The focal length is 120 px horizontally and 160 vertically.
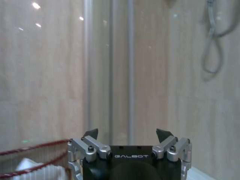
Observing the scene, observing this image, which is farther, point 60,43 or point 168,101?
point 168,101

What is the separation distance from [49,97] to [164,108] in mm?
987

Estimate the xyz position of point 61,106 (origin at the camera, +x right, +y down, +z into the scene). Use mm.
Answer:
(-382, 75, 771)

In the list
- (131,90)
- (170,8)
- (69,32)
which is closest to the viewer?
(69,32)

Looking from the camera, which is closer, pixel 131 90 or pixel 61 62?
pixel 61 62

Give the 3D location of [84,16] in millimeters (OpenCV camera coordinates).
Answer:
(-249, -375, 815)

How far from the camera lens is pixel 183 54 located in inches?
42.64

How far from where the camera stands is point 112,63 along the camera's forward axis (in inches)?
37.00

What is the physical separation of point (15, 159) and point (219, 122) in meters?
1.289

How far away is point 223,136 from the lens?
0.830 metres

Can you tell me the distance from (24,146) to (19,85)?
260 millimetres

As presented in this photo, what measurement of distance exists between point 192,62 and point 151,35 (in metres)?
0.398

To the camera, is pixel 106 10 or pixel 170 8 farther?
pixel 170 8

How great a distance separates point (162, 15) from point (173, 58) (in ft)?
1.130

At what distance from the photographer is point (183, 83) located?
1.068m

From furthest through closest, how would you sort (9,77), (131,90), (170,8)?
(170,8) > (131,90) > (9,77)

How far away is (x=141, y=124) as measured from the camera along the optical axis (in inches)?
42.25

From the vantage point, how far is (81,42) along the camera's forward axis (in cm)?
82.3

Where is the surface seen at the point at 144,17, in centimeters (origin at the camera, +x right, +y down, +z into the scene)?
(20.8, -50.0, 110.0)

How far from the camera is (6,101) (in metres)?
0.644

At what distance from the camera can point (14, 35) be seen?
658 millimetres

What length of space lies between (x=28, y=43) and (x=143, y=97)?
86.8cm

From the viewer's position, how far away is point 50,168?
582 mm
